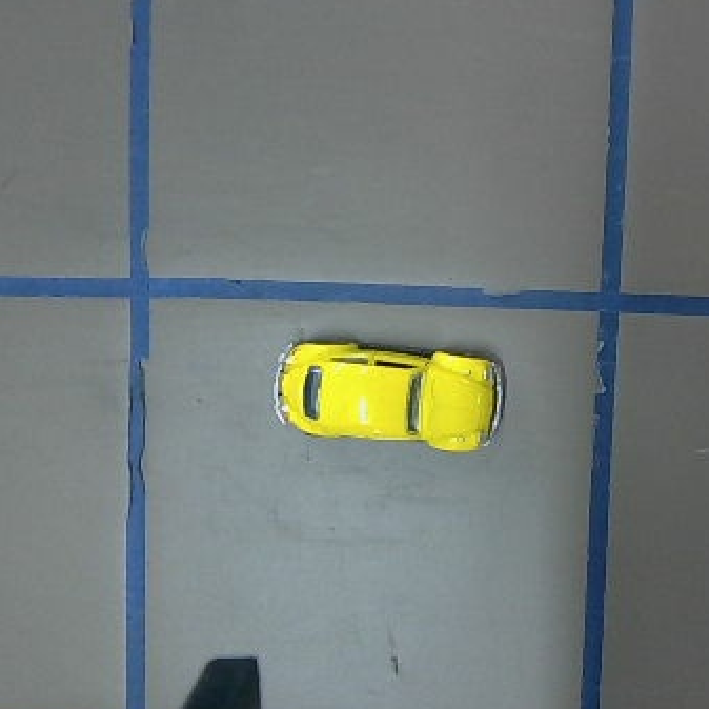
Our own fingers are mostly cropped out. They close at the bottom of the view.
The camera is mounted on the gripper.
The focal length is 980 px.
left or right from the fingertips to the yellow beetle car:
left
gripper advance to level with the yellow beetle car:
12 inches
